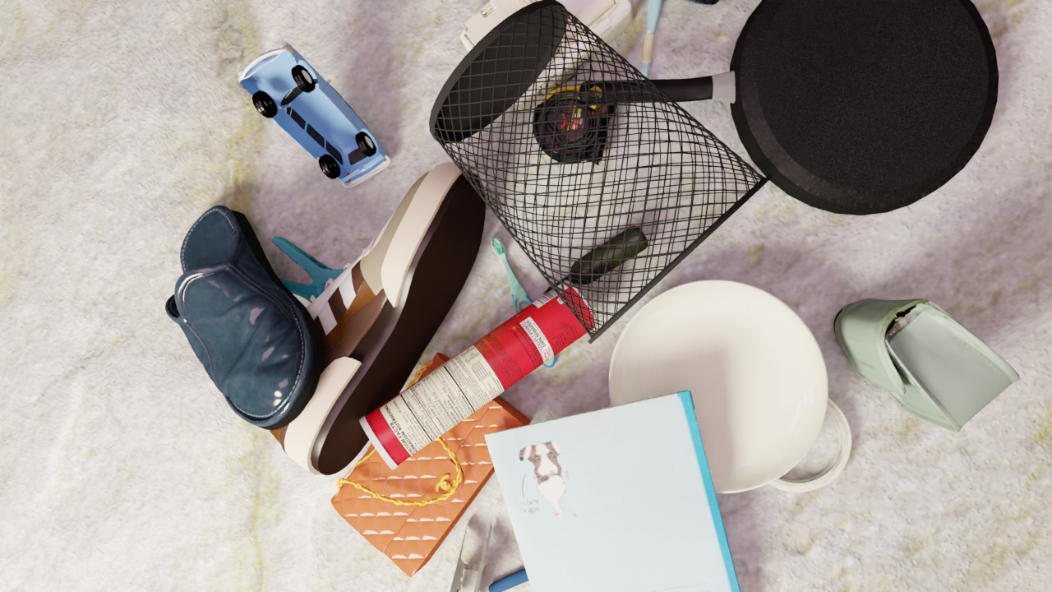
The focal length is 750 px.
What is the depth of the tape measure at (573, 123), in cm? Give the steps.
Edge pixels: (534, 112), (614, 112)
Physical size parallel to the image plane ~ 7.4 cm
Size in the image = 614 - 534 = 80 px
Depth = focal length * physical size / size in the image = 750 * 7.4 / 80 = 69.4 cm
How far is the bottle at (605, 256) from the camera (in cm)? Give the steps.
Edge pixels: (562, 283), (644, 234)
Physical size parallel to the image plane ~ 8.7 cm
Size in the image = sqrt((644 - 562)**2 + (283 - 234)**2) = 96 px
Depth = focal length * physical size / size in the image = 750 * 8.7 / 96 = 68.0 cm
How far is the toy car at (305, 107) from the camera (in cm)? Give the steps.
Edge pixels: (255, 59), (372, 176)
Physical size parallel to the image plane ~ 14.9 cm
Size in the image = sqrt((372 - 255)**2 + (176 - 59)**2) = 165 px
Depth = focal length * physical size / size in the image = 750 * 14.9 / 165 = 67.7 cm
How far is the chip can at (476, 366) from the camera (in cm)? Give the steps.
Edge pixels: (374, 446), (585, 300)
Physical size parallel to the image plane ~ 22.1 cm
Size in the image = sqrt((585 - 374)**2 + (446 - 300)**2) = 257 px
Depth = focal length * physical size / size in the image = 750 * 22.1 / 257 = 64.5 cm
